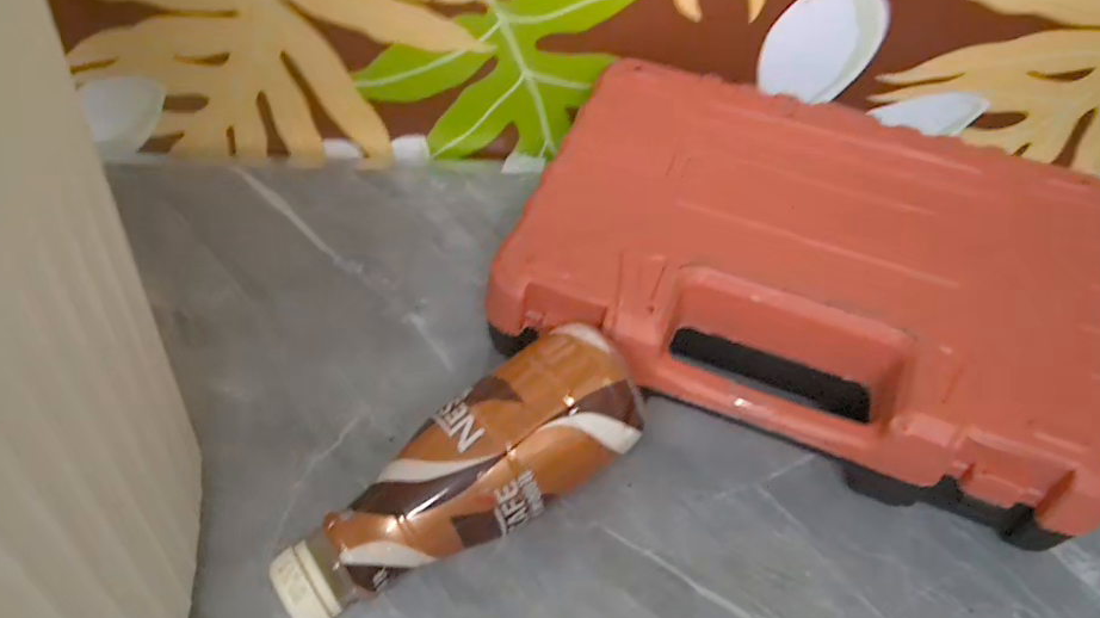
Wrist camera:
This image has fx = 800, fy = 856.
(1) If the brown bottle at pixel <518, 442> were pushed straight toward the yellow cap at pixel <295, 576>, which way would it move from the camera's view, right or left?
Solution: left
(2) Which side edge, right or left, could the yellow cap at pixel <295, 576> reach with the shorter sideways trip?
Solution: left
